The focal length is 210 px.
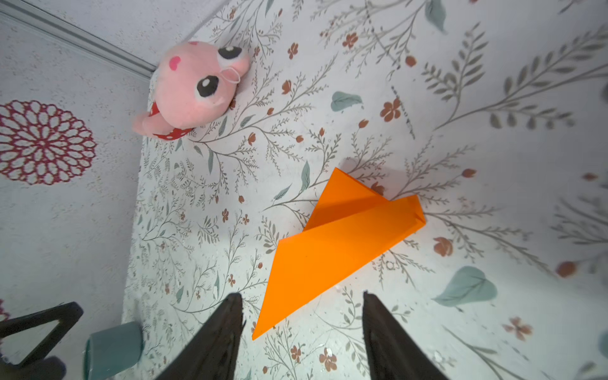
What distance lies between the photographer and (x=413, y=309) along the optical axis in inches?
5.80

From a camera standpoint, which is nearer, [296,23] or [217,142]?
[296,23]

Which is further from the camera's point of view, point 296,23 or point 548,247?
point 296,23

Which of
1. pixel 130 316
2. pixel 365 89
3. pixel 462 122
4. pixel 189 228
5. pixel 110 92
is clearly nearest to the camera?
pixel 462 122

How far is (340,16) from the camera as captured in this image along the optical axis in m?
0.210

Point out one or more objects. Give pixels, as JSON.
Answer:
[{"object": "plane", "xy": [332, 250]}]

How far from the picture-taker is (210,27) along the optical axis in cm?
38.2

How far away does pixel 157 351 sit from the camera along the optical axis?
0.375m

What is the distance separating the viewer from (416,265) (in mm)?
149

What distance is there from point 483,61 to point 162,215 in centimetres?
50.9

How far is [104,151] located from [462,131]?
73.5 centimetres

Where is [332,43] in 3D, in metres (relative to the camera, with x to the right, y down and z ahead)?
(0.030, -0.132, 0.212)

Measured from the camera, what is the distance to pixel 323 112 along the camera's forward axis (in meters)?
0.210

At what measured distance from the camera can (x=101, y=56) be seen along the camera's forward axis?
52.9 centimetres

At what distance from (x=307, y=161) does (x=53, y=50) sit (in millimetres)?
680

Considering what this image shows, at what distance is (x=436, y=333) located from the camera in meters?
0.138

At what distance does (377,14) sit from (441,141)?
0.122 metres

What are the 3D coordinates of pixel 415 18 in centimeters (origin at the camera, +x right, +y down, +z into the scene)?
(8.8, -12.2, 16.6)
